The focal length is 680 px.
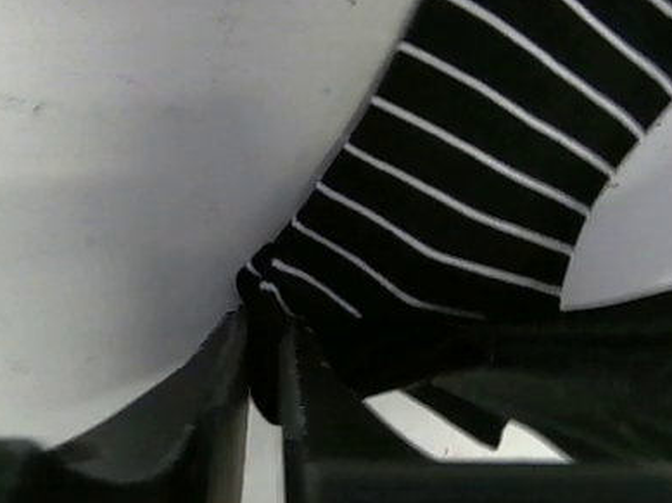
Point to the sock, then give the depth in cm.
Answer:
(520, 156), 16.1 cm

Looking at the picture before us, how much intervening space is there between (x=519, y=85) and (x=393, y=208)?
38mm

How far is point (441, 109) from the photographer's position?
0.475ft

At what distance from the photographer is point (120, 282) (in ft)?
0.438

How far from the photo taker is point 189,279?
0.462 ft

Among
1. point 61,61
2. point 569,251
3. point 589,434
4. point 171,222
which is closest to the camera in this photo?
point 61,61

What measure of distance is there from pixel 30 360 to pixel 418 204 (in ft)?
0.294

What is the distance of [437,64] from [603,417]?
8.8cm

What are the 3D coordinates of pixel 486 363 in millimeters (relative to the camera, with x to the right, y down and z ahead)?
(36, 27, 163)

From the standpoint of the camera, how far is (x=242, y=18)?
4.62 inches

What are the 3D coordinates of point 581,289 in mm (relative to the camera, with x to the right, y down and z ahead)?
(72, 11, 204)

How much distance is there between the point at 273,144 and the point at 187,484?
0.248ft

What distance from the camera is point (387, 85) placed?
0.137 meters

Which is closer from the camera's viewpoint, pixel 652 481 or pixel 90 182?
pixel 652 481

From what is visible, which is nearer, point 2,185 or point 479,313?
point 2,185

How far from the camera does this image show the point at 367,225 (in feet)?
0.496

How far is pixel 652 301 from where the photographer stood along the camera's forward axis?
0.150m

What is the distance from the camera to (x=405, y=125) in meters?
0.143
